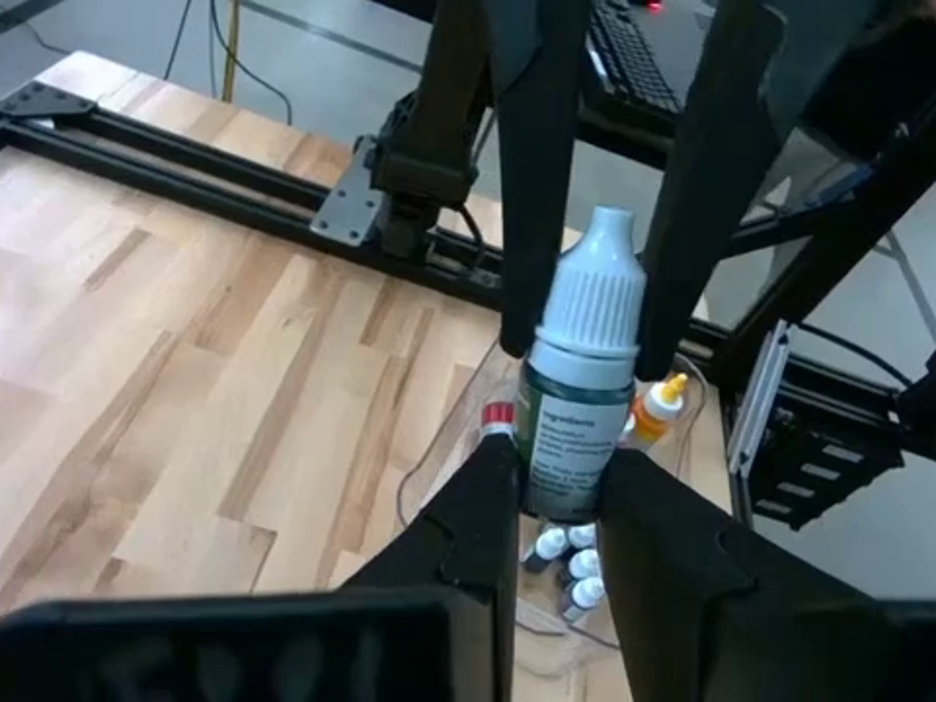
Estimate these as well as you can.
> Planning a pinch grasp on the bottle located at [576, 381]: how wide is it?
1.5 cm.
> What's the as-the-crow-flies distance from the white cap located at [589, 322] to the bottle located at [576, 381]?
0.8 cm.
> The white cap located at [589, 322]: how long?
2.5 cm.
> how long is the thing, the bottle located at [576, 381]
4.7 cm.
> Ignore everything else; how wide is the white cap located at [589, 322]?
1.3 cm.
